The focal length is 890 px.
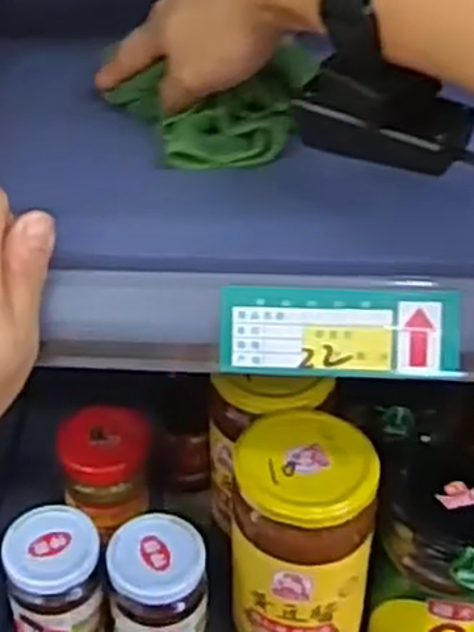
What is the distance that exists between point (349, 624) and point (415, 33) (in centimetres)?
39.3

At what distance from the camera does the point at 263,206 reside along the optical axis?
45.9 centimetres

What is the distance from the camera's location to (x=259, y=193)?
0.461 metres

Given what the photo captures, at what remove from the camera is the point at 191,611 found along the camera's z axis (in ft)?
1.858

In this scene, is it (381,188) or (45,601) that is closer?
(381,188)

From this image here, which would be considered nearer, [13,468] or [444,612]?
[444,612]

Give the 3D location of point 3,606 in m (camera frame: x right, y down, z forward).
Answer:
(-0.154, 0.190, 0.591)

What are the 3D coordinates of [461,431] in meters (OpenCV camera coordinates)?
(0.153, 0.078, 0.637)

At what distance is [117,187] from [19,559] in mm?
244

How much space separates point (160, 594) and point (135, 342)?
15.2cm

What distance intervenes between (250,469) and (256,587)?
86 mm

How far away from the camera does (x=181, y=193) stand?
0.466 metres

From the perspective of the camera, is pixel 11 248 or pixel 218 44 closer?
pixel 11 248

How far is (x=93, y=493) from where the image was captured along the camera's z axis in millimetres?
661

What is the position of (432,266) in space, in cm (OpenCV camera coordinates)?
(9.3, -2.5, 43.3)

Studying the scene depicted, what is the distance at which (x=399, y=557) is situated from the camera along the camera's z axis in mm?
550

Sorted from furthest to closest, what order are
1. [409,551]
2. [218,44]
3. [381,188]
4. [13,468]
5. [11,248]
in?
[13,468] → [409,551] → [381,188] → [218,44] → [11,248]

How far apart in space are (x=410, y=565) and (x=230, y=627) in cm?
14.0

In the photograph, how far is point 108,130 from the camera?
19.44 inches

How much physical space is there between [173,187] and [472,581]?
28.3 cm

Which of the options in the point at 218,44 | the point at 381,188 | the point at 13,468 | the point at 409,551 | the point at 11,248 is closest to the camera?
the point at 11,248

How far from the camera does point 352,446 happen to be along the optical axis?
54.0cm

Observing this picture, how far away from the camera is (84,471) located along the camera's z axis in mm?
636
